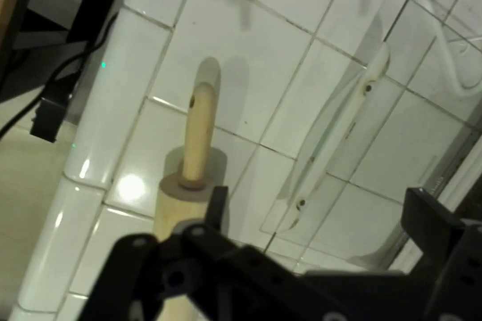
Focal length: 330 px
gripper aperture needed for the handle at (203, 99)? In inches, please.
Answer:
0.8
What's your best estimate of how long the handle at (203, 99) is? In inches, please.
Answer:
3.6
